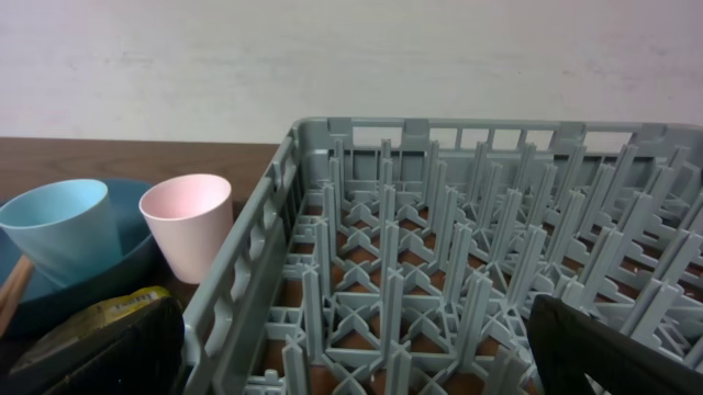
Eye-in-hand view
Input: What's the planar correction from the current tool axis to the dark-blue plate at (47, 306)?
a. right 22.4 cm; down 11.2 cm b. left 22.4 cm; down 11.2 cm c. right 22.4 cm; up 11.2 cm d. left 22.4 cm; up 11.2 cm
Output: b. left 22.4 cm; down 11.2 cm
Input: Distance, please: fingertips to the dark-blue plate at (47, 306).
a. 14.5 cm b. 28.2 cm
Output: b. 28.2 cm
